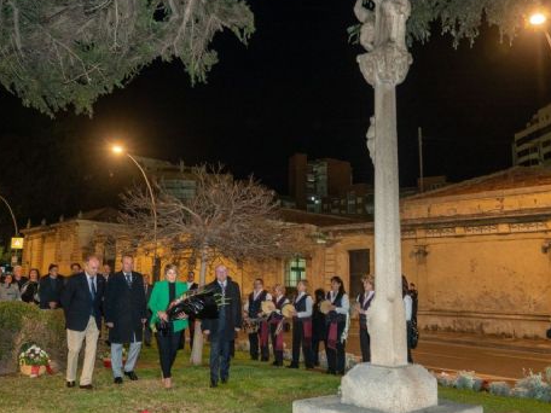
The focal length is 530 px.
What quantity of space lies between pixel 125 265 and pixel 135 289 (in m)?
0.46

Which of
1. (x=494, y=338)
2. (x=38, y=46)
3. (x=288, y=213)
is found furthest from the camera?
(x=288, y=213)

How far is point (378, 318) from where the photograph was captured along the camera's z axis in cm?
532

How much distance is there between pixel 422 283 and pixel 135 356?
17266mm

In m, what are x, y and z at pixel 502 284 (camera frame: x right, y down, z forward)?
(9.20, 3.17, 21.52)

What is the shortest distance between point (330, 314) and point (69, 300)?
17.4ft

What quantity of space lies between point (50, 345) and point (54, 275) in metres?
2.68

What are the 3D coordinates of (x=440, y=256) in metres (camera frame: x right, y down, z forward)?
(7.36, 2.24, 23.64)

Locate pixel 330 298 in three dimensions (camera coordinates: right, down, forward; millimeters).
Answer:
(1289, 2165, 12459)

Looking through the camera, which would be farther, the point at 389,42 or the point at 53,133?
the point at 53,133

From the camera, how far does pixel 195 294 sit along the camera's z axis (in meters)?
8.99

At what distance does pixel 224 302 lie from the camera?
9155 millimetres

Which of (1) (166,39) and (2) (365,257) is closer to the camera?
(1) (166,39)

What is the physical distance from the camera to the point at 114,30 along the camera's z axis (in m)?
6.91

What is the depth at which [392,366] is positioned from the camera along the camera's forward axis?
5122 millimetres

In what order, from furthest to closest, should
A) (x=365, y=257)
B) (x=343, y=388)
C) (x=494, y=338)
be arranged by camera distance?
(x=365, y=257) → (x=494, y=338) → (x=343, y=388)

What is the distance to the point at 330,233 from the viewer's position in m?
28.2

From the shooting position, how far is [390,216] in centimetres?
542

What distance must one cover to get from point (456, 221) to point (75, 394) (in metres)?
18.7

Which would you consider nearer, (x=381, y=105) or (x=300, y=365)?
(x=381, y=105)

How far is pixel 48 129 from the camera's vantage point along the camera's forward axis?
4367 cm

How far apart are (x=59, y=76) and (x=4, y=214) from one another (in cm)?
4257

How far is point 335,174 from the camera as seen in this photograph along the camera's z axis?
75098 mm
